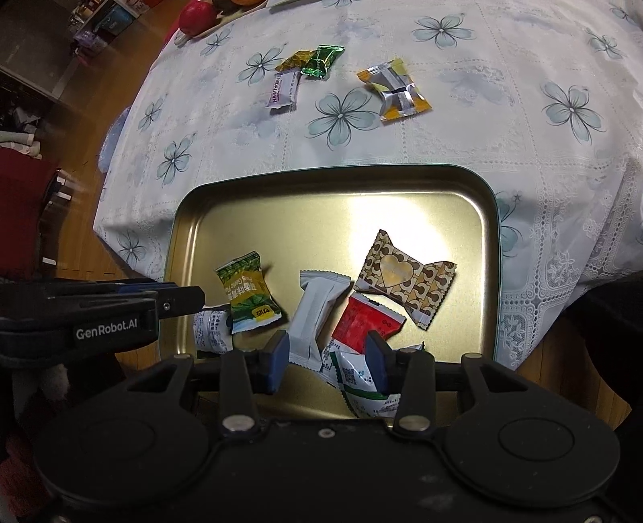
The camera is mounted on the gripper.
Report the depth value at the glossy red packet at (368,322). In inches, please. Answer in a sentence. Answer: The depth of the glossy red packet at (368,322) is 8.9 in.
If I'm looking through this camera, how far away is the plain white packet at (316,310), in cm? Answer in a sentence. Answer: The distance between the lens and the plain white packet at (316,310) is 23.3 cm.
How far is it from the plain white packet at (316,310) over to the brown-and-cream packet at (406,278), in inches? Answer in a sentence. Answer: The vector from the plain white packet at (316,310) to the brown-and-cream packet at (406,278) has a length of 2.9 in.
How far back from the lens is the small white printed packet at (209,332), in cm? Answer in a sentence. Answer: The camera sees the small white printed packet at (209,332) at a depth of 26.2 cm.
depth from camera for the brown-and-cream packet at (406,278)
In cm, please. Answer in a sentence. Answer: The brown-and-cream packet at (406,278) has a depth from the camera of 21.3 cm.
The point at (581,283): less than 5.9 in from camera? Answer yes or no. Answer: no
